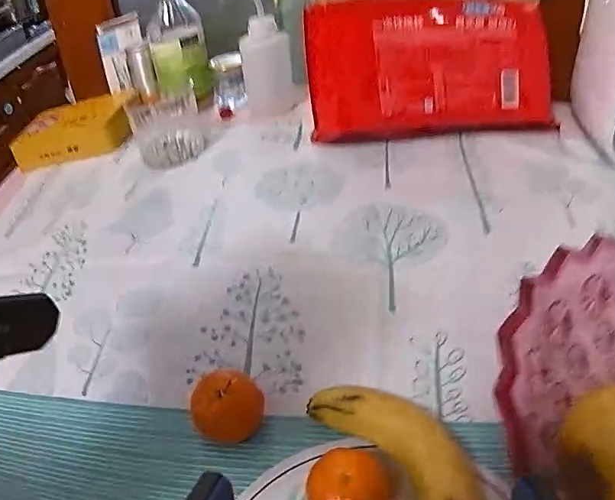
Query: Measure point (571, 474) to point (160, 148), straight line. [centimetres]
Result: 49.9 cm.
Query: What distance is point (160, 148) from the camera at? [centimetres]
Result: 51.2 cm.
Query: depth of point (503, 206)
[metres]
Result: 0.414 m.
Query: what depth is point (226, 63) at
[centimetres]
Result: 59.3 cm.
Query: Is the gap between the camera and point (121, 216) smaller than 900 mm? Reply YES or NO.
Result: YES.
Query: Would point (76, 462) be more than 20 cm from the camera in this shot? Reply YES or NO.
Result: YES.
